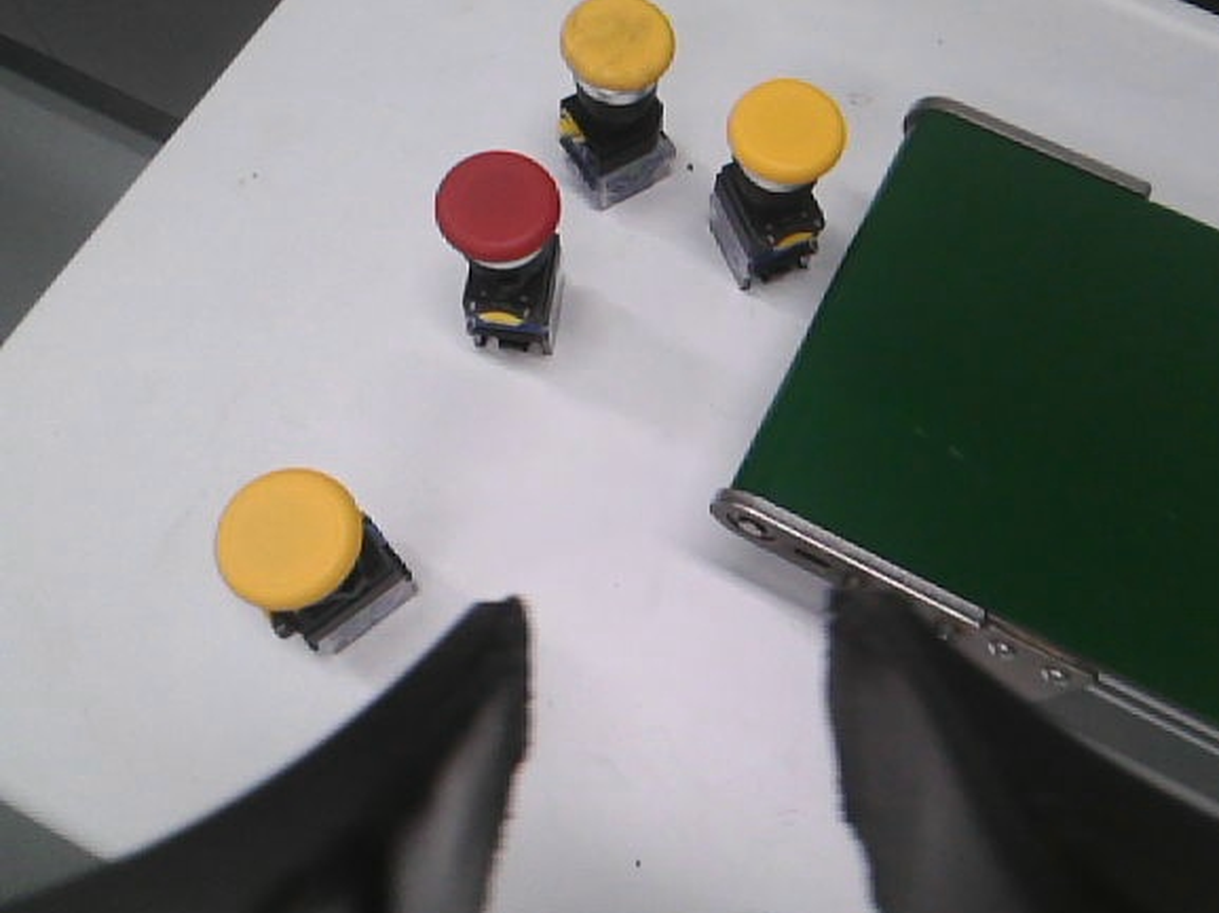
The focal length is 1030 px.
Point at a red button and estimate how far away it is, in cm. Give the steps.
Location: (495, 201)
Edges: (436, 217), (558, 196)
Apparent span = sqrt((558 - 436)**2 + (217 - 196)**2) = 124 px
True span ~ 3.8 cm
Depth = focal length * true span / apparent span = 1030 * 3.8 / 124 = 31.6 cm
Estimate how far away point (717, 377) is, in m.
0.38
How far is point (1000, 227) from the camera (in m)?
0.33
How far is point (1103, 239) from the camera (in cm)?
33.3
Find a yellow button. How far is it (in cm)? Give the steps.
Location: (288, 533)
Edges: (218, 539), (362, 539)
Apparent span = 362 - 218 = 144 px
True span ~ 3.7 cm
Depth = focal length * true span / apparent span = 1030 * 3.7 / 144 = 26.5 cm
